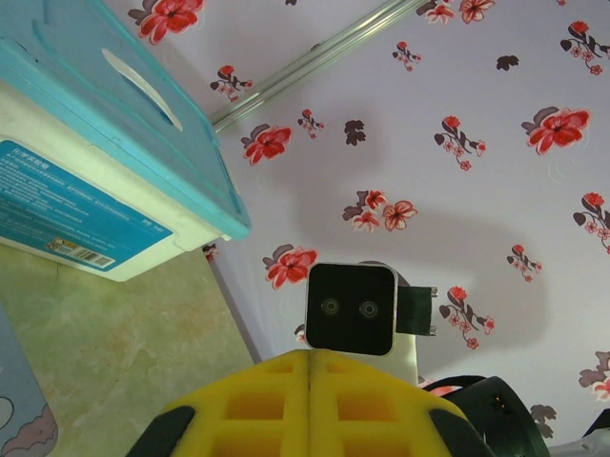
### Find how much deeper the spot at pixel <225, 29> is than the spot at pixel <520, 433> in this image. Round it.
Approximately 0.44 m

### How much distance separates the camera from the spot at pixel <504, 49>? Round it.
Approximately 0.76 m

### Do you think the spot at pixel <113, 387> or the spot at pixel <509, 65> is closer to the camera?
The spot at pixel <113, 387>

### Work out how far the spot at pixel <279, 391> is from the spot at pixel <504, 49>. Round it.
Approximately 0.89 m

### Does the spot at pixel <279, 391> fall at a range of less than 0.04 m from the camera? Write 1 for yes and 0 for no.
0

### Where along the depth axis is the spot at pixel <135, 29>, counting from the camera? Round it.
Approximately 0.56 m

